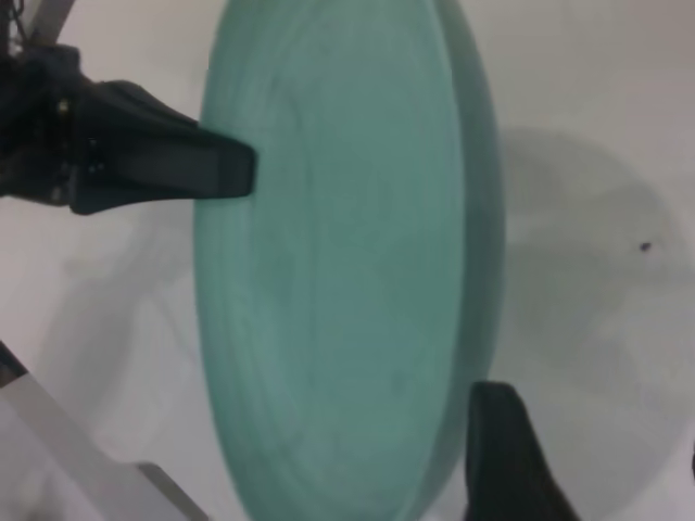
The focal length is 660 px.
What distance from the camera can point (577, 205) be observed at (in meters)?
0.326

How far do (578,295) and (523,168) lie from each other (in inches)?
3.03

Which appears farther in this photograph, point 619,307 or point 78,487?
point 78,487

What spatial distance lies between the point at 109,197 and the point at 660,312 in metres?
0.252

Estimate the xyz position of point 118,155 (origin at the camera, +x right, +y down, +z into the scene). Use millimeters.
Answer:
(-100, -50, 299)

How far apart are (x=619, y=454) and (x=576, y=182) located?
5.13 inches

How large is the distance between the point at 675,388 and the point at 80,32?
2.279 ft

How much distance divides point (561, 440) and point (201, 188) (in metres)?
0.196

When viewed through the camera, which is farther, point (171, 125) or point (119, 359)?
point (119, 359)

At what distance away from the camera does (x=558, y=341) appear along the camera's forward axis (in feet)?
1.025

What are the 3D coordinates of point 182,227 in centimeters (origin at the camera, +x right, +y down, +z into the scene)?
(-12.6, -3.1, 52.4)

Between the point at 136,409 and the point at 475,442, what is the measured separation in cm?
43.4

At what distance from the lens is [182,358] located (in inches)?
18.87

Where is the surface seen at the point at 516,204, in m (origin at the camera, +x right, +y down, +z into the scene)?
(0.091, -0.032, 0.347)

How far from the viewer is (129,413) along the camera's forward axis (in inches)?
19.68

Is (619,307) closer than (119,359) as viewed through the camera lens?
Yes

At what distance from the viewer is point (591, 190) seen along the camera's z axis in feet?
1.063

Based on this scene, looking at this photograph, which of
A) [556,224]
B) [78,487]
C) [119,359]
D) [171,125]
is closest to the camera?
[171,125]

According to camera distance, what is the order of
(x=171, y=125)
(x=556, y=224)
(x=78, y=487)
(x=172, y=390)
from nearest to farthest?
1. (x=171, y=125)
2. (x=556, y=224)
3. (x=172, y=390)
4. (x=78, y=487)

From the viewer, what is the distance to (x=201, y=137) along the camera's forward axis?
288mm

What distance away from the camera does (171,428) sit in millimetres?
466

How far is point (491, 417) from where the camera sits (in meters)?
0.109

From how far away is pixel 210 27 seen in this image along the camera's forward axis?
57.1 cm
